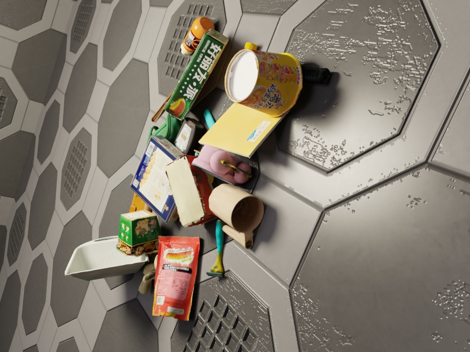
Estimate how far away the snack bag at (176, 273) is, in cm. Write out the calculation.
Opposite edges: (180, 236), (171, 316)
Actual span ≈ 20.5 cm
Span in the image = sqrt((180 - 171)^2 + (316 - 236)^2) = 81 px
Focal length ≈ 450 px
Depth = focal length * actual span / span in the image = 450 * 20.5 / 81 = 113.9 cm
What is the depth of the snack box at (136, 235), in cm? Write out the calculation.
Opposite edges: (138, 211), (138, 255)
Actual span ≈ 12.6 cm
Span in the image = 255 - 211 = 44 px
Depth = focal length * actual span / span in the image = 450 * 12.6 / 44 = 128.9 cm
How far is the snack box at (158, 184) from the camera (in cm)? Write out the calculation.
Opposite edges: (163, 137), (153, 211)
Actual span ≈ 20.9 cm
Span in the image = sqrt((163 - 153)^2 + (211 - 137)^2) = 75 px
Depth = focal length * actual span / span in the image = 450 * 20.9 / 75 = 125.4 cm
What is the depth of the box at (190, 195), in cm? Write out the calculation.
Opposite edges: (183, 156), (201, 224)
Actual span ≈ 17.4 cm
Span in the image = sqrt((201 - 183)^2 + (224 - 156)^2) = 70 px
Depth = focal length * actual span / span in the image = 450 * 17.4 / 70 = 111.9 cm
